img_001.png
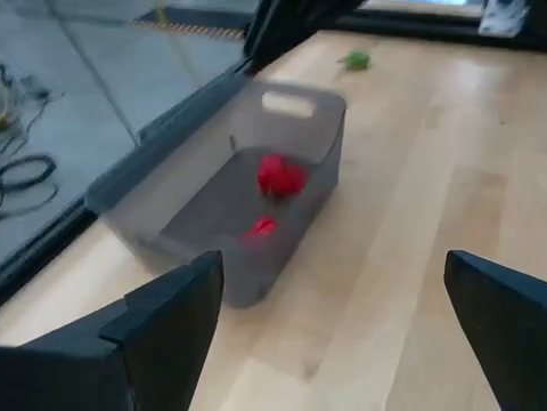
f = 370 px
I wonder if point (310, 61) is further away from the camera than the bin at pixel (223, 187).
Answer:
Yep
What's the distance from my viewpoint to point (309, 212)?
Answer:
12.3 inches
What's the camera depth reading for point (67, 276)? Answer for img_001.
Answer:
12.8 inches
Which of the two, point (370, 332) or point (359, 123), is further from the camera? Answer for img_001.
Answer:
Point (359, 123)
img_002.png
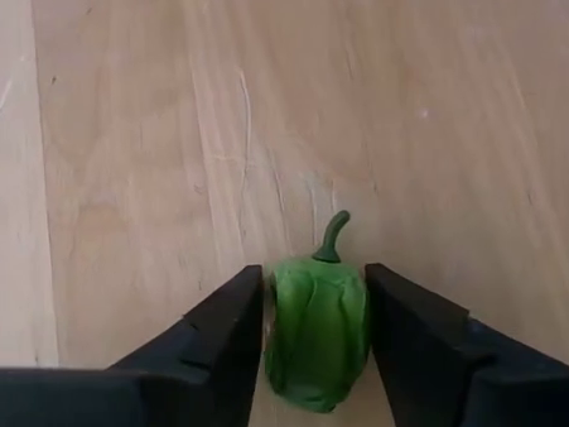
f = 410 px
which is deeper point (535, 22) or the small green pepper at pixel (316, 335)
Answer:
Point (535, 22)
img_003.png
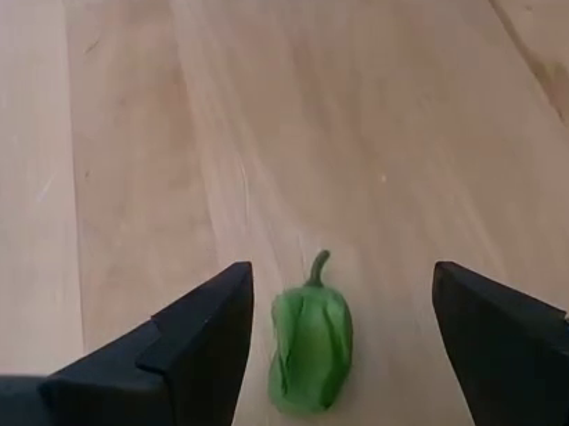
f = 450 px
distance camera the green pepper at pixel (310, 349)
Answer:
4.7 inches
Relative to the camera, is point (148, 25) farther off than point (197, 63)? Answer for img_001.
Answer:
Yep
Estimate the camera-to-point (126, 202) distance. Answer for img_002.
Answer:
4.5 inches
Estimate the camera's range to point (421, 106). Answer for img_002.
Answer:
4.6 inches
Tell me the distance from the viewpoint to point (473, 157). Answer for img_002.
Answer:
4.5 inches
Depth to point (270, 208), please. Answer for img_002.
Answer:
4.5 inches
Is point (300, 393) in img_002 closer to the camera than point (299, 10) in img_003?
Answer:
Yep
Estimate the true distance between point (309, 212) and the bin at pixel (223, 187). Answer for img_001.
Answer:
4.2 inches
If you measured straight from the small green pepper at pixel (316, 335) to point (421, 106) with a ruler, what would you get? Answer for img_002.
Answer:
2.8 inches
